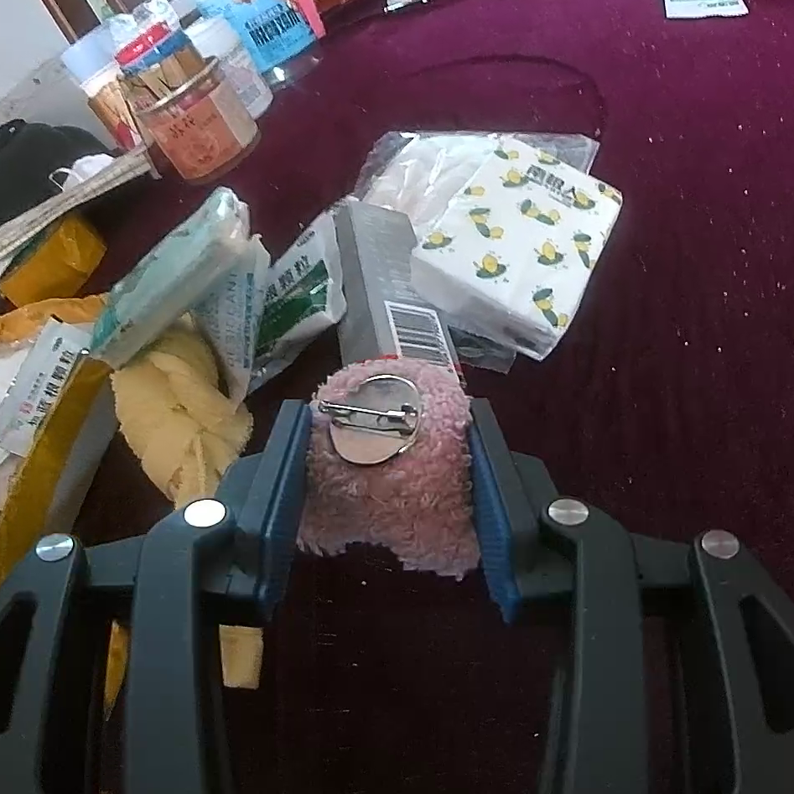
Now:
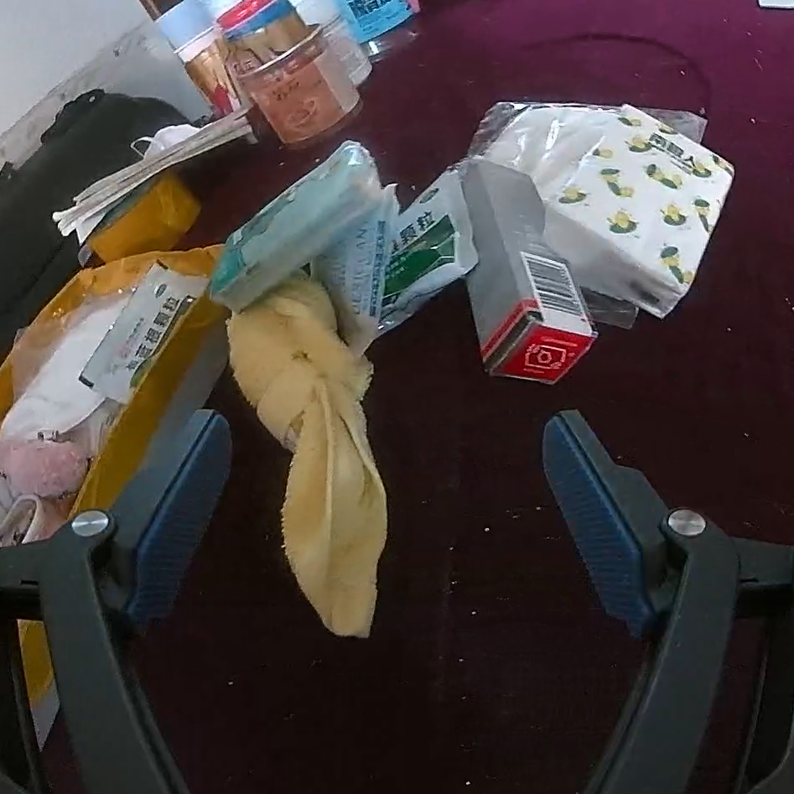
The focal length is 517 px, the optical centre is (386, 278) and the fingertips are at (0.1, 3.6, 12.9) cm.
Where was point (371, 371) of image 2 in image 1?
[250, 422]
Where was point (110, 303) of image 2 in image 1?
[12, 354]
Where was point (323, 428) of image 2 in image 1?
[198, 485]
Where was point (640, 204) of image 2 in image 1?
[511, 245]
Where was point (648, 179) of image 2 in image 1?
[522, 216]
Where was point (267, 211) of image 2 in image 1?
[140, 266]
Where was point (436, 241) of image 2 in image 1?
[310, 287]
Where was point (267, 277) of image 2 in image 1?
[140, 334]
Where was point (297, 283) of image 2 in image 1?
[175, 336]
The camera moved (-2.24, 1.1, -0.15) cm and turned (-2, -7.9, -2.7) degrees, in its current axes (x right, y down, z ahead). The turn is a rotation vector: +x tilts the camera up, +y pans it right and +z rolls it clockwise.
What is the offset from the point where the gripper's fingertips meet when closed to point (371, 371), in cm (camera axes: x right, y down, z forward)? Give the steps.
In image 1: (250, 422)
Lens distortion: too large to triangulate
Estimated depth ≈ 19.9 cm
Right of the camera = (x - centre x) * depth / focal length = (371 - 386) * 19.9 / 517 = -0.6 cm
Down from the camera = (y - centre y) * depth / focal length = (371 - 278) * 19.9 / 517 = 3.6 cm
From the fingertips = (right, down, depth) - fingertips = (-0.6, 3.6, 19.9) - (0.1, 3.6, 12.9) = (-0.7, 0.0, 7.0) cm
Would closing now pinch that exact spot? no
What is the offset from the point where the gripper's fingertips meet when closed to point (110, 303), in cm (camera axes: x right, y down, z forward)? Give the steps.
In image 1: (12, 354)
Lens distortion: too large to triangulate
Estimated depth ≈ 31.8 cm
Right of the camera ≈ -18.9 cm
Down from the camera ≈ 1.7 cm
From the fingertips = (right, down, depth) - fingertips = (-18.9, 1.7, 31.8) - (0.1, 3.6, 12.9) = (-19.0, -1.9, 18.9) cm
Would closing now pinch that exact spot? no
